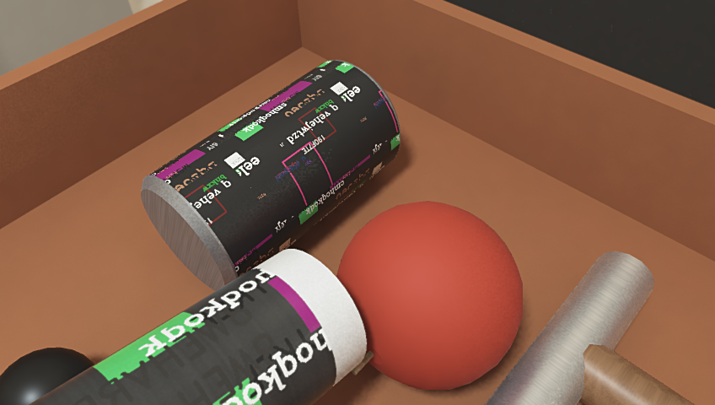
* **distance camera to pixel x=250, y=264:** 24.2 cm
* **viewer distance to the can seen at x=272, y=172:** 24.2 cm
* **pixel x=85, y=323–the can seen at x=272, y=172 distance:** 11.7 cm
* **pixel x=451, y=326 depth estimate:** 18.8 cm
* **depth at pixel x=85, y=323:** 26.1 cm
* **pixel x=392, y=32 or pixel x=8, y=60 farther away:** Pixel x=8, y=60
